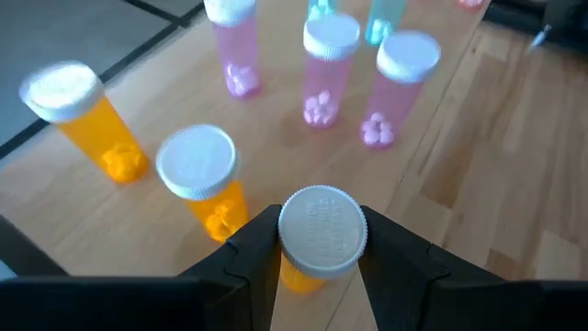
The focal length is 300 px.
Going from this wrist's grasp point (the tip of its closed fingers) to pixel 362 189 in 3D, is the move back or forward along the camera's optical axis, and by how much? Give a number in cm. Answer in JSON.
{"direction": "forward", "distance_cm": 5.3}

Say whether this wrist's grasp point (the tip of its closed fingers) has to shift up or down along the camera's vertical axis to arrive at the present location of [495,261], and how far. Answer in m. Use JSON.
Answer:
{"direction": "down", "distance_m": 0.073}

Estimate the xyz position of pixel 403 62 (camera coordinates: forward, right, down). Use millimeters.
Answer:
(128, 47, -46)

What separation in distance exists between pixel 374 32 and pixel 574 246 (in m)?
0.30

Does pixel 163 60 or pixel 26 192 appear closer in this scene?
pixel 26 192

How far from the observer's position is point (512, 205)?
0.32 m

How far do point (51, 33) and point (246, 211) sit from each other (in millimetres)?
2371

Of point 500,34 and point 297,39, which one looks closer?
point 297,39

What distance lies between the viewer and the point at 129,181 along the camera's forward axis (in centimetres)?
16.1

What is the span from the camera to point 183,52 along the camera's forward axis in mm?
220

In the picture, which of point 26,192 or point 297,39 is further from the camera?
point 297,39

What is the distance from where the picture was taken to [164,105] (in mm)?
192

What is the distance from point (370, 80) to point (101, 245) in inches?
7.38

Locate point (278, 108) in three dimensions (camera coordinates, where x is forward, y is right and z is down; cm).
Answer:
(19.1, -1.1, -3.8)

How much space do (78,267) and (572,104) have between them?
565 millimetres

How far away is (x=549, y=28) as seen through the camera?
453 millimetres

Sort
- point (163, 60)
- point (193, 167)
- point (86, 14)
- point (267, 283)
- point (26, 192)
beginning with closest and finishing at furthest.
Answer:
1. point (267, 283)
2. point (193, 167)
3. point (26, 192)
4. point (163, 60)
5. point (86, 14)

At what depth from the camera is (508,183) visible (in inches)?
13.22

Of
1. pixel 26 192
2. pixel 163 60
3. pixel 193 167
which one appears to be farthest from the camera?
pixel 163 60

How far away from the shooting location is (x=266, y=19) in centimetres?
24.2

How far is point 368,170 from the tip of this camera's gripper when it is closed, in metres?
0.07

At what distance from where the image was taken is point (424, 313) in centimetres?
6.2

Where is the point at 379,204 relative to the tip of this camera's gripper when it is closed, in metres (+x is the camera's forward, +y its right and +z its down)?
(0.048, 0.034, 0.000)

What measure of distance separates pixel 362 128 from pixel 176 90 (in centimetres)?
12.5

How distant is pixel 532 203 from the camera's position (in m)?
0.32

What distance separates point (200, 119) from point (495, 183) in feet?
1.07

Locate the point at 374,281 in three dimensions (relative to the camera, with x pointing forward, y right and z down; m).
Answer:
(0.087, 0.023, 0.033)
